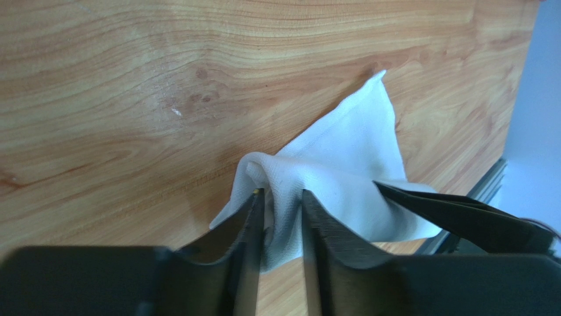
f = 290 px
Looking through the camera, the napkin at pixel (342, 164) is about 20.9 cm away.
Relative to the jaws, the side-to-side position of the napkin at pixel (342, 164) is 4.3 cm to the right.
